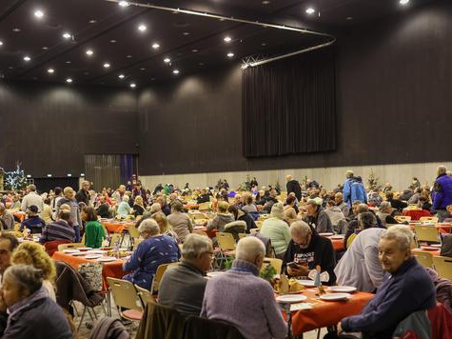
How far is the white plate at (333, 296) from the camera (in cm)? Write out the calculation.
Endpoints: (319, 297), (350, 296)
Actual size ≈ 22.7 cm
Size in the image = √((350 - 319)² + (297 - 296)²) = 31 px
Focal length ≈ 600 px
Depth = focal length · actual size / size in the image = 600 · 22.7 / 31 = 439.4 cm
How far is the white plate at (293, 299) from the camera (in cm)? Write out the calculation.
Endpoints: (276, 299), (307, 298)
Actual size ≈ 22.5 cm
Size in the image = √((307 - 276)² + (299 - 298)²) = 31 px
Depth = focal length · actual size / size in the image = 600 · 22.5 / 31 = 435.5 cm
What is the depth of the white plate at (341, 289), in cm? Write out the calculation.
Endpoints: (328, 288), (356, 290)
Actual size ≈ 21.7 cm
Size in the image = √((356 - 328)² + (290 - 288)²) = 28 px
Depth = focal length · actual size / size in the image = 600 · 21.7 / 28 = 465.0 cm
